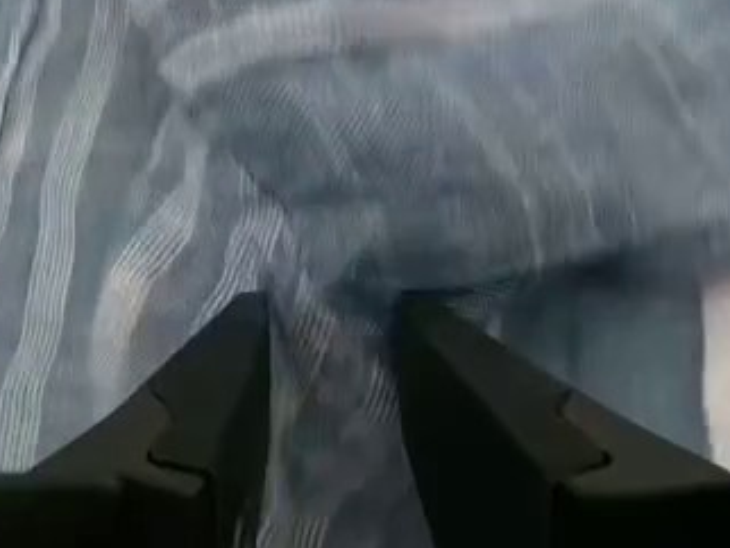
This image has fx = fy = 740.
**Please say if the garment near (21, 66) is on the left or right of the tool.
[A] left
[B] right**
[A] left

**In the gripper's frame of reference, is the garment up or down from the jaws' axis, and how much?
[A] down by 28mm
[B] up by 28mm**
[B] up by 28mm

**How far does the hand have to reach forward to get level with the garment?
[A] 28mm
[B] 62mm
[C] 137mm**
[B] 62mm

